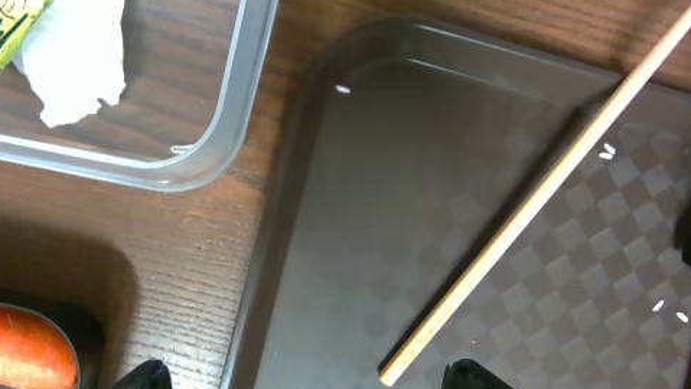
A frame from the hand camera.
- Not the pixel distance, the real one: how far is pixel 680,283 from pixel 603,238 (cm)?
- 4 centimetres.
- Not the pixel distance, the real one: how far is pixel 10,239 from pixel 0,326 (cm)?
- 4 centimetres.
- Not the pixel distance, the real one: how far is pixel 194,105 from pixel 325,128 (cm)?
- 6 centimetres.
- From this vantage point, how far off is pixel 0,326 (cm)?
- 17 centimetres.
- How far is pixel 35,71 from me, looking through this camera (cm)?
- 18 centimetres.
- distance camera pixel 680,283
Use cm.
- 23 centimetres.
